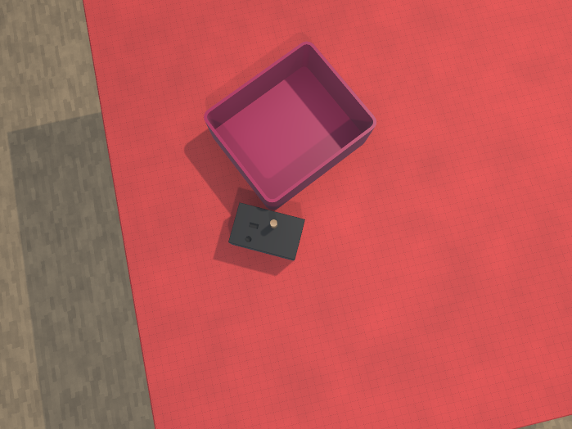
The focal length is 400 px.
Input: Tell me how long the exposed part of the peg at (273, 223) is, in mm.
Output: 18
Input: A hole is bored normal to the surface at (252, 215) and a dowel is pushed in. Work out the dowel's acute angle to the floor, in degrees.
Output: 90
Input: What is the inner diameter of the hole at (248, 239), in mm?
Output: 7
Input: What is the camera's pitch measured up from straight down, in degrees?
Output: 8
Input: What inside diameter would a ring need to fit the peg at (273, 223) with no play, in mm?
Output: 7
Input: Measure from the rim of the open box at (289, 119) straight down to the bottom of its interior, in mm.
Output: 48
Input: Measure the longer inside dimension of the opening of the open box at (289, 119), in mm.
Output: 138
